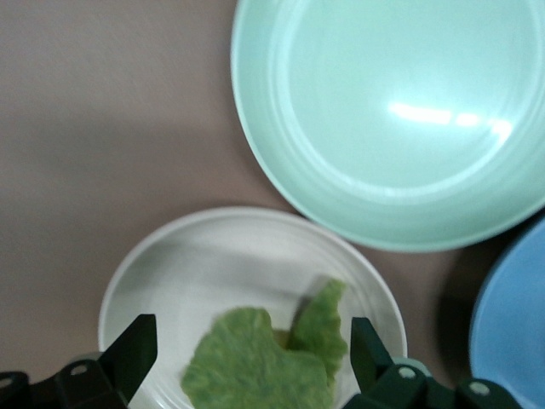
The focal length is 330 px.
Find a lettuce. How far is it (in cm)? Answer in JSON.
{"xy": [256, 362], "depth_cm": 22.4}
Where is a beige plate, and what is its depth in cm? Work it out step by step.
Pixel: (197, 256)
Opposite edges: (98, 334), (373, 266)
Size in the image = √((373 - 98)² + (334 - 266)²) = 283 px
Real size ≈ 17.7 cm
Distance = focal length × real size / size in the image = 330 × 17.7 / 283 = 20.6 cm
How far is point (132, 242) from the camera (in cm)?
22.5
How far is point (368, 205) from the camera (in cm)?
19.3
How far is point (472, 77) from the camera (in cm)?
17.9
